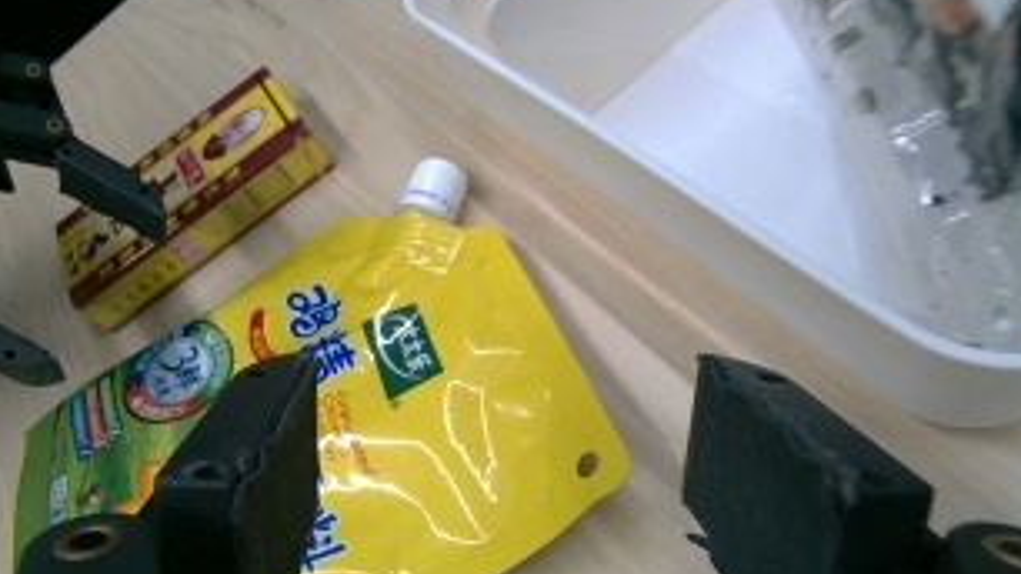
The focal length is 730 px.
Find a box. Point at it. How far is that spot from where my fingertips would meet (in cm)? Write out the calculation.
Where the fingertips would meet: at (490, 406), depth ~ 11.2 cm
Box: at (245, 158), depth ~ 29.1 cm
Ahead = object depth - fingertip depth = 29.1 - 11.2 = 17.9 cm
Right of the fingertips ~ -8.4 cm
Down from the fingertips ~ -8.6 cm
Distance = sqrt(ahead**2 + right**2 + down**2) = sqrt(17.9**2 + (-8.4)**2 + (-8.6)**2) = 21.6 cm
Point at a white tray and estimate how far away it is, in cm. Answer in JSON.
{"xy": [638, 48], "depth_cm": 24.9}
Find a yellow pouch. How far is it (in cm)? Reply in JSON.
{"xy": [475, 458], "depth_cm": 19.6}
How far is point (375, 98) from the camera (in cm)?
31.5
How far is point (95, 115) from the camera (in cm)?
41.1
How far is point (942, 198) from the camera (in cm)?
15.4
